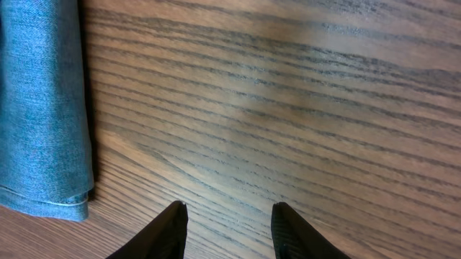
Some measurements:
Lateral shift needed to align the end effector with the denim? -> Left by 106mm.
Give the along-axis distance from the fingertip plane to the denim. -> 44mm.
Measure how far the denim sits above or below the gripper's centerline in the wrist view. -> Up by 5mm.
